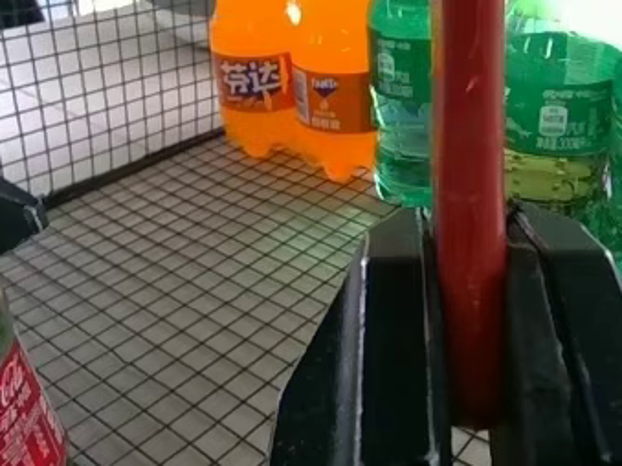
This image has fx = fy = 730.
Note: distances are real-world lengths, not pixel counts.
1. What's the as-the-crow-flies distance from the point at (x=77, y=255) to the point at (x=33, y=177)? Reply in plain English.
About 3.8 in, straight-line.
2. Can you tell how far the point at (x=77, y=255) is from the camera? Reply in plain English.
Looks like 14.5 in.
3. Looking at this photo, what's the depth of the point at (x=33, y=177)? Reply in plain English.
17.3 in or so.
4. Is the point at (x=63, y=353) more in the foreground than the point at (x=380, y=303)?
No
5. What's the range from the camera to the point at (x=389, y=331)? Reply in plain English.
The camera is 2.6 in from the point at (x=389, y=331).
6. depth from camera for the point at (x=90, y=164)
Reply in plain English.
17.7 in from the camera.
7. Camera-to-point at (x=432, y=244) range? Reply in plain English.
3.1 in, roughly.
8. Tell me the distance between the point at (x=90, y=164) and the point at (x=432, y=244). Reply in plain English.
Close to 15.8 in.
